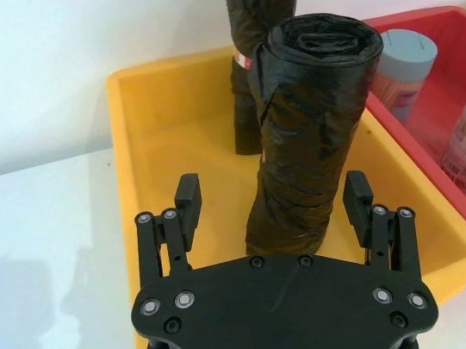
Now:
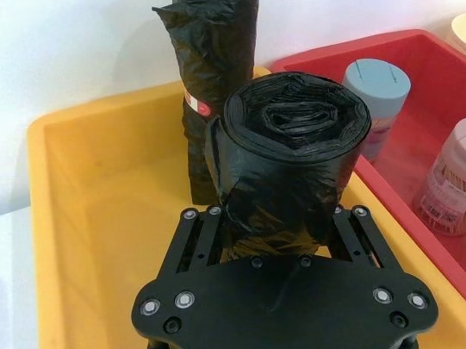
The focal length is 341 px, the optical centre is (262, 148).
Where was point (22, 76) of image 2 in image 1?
[105, 36]
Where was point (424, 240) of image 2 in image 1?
[436, 177]
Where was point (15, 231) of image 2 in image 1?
[91, 168]
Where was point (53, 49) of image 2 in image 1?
[130, 14]
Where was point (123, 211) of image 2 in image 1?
[177, 157]
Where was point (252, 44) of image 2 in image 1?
[293, 7]
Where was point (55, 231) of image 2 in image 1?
[130, 154]
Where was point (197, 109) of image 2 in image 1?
[244, 65]
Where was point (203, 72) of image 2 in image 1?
[252, 30]
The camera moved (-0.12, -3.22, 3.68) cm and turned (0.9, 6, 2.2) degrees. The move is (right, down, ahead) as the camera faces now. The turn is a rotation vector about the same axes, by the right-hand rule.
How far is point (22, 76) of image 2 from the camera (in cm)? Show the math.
Match in image 1: (105, 36)
Lens distortion: small
With the camera's turn undone = (105, 36) rotated by (-0.9, -6, -2.2) degrees = (56, 43)
Disparity in x = 56 - 22 = 34 px
Pixels from centre = 56 - 262 = -206 px
Depth = (focal length * move right - pixels from centre * move ahead) / disparity = (341 * (-0.12) - (-206) * 3.68) / 34 = (-40.92 - (-758.08)) / 34 = 717.16 / 34 = 21.1 cm
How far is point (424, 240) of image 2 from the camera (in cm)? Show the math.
Match in image 1: (436, 177)
Lens distortion: small
With the camera's turn undone = (436, 177) rotated by (-0.9, -6, -2.2) degrees = (394, 175)
Disparity in y = 175 - 240 = -65 px
Pixels from centre = 175 - 148 = 27 px
Depth = (focal length * move down - pixels from centre * move ahead) / disparity = (341 * (-3.22) - 27 * 3.68) / (-65) = (-1098.02 - 99.36) / (-65) = -1197.38 / (-65) = 18.4 cm
